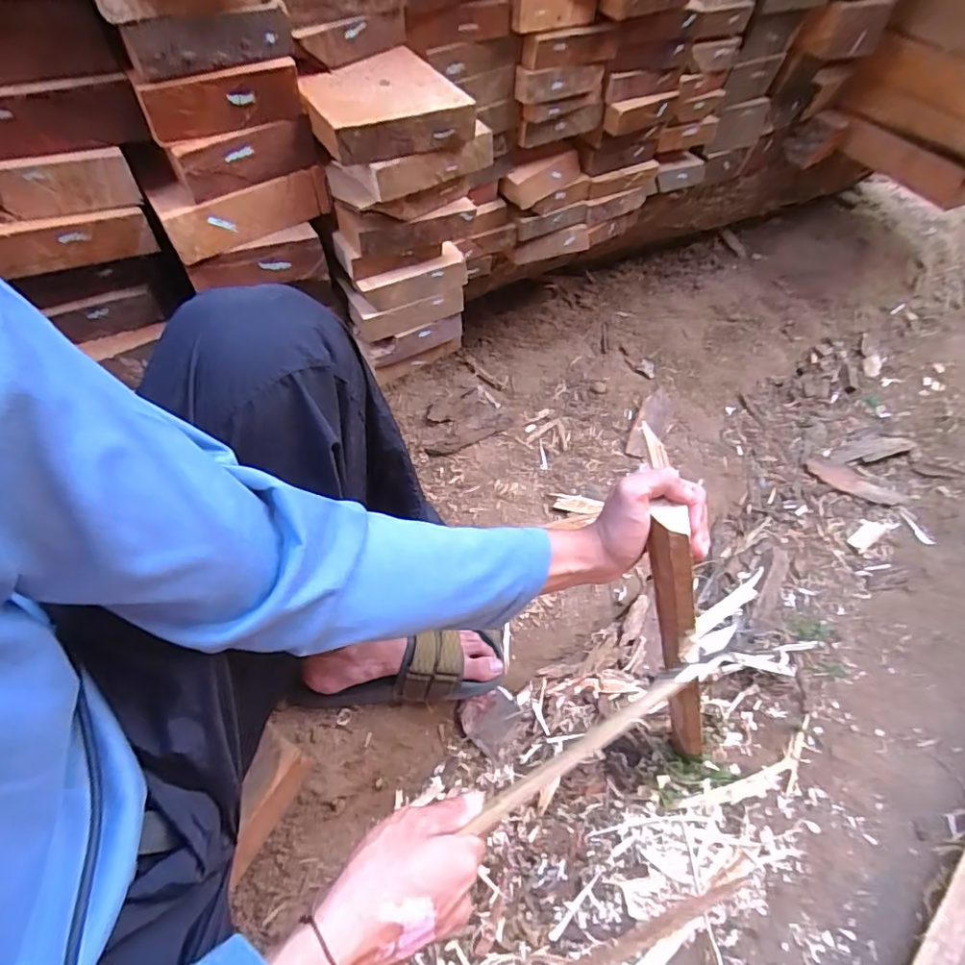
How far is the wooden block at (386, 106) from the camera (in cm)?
46.9
